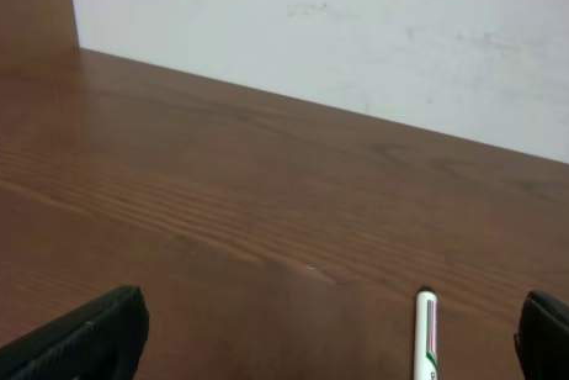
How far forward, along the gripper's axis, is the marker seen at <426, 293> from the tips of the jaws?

about 165 millimeters

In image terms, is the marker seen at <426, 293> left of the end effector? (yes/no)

no

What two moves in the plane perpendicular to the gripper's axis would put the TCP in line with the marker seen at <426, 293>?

right 76 millimeters / down 151 millimeters

